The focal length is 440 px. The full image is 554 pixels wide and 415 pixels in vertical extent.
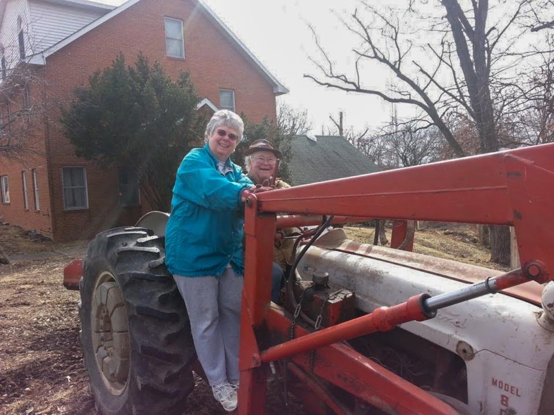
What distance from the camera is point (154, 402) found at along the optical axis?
95.2 inches

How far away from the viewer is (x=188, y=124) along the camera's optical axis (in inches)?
528

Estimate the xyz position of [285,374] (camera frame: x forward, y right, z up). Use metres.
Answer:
(2.17, 0.04, -0.83)

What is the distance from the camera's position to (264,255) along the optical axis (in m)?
2.05

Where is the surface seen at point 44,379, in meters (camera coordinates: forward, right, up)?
(3.47, -1.84, -1.36)

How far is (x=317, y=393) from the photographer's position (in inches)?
82.3

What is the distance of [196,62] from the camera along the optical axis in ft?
57.3

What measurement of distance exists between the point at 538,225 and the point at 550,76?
7.73 meters

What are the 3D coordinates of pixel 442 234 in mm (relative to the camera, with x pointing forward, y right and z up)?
(16156, 6073, -986)

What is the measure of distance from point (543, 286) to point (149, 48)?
16729 millimetres

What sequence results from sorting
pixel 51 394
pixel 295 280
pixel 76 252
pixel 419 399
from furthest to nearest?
pixel 76 252 → pixel 51 394 → pixel 295 280 → pixel 419 399

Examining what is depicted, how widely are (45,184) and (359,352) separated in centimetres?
1488

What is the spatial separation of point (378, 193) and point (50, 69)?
14.9 m

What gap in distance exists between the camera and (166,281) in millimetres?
2512

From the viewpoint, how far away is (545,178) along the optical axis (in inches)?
45.0

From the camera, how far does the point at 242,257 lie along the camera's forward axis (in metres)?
2.51

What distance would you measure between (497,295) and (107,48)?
632 inches

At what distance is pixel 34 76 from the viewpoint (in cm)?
1205

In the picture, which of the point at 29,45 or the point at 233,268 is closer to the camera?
the point at 233,268

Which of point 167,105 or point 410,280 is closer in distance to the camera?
point 410,280

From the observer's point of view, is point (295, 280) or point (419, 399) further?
point (295, 280)

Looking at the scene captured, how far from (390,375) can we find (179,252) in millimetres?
1220

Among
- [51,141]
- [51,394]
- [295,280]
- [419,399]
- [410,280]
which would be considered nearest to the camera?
[419,399]
